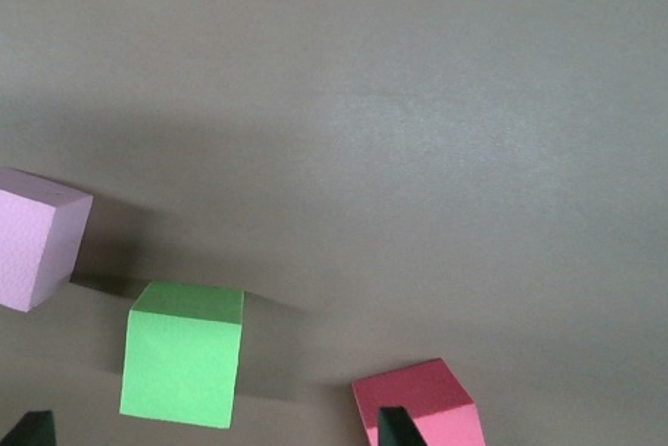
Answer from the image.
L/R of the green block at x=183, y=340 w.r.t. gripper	left
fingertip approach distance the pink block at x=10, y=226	12.6 cm
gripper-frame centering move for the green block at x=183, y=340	left by 2.6 cm, down by 2.1 cm
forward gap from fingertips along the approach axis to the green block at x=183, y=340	12.7 cm
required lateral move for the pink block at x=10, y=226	left
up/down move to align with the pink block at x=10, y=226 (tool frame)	up by 4.0 cm
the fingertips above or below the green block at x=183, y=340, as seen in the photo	below
